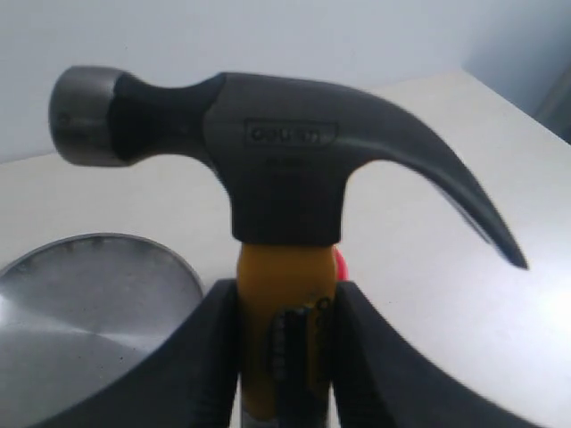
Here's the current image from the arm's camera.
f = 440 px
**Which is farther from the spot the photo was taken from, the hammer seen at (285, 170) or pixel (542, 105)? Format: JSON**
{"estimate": "pixel (542, 105)"}

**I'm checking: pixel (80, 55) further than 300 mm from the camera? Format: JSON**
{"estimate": true}

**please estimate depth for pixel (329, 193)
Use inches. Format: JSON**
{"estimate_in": 3.7}

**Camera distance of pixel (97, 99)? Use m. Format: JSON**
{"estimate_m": 0.091}

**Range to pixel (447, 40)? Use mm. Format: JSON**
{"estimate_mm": 825}

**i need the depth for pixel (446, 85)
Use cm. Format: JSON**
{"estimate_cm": 91.7}

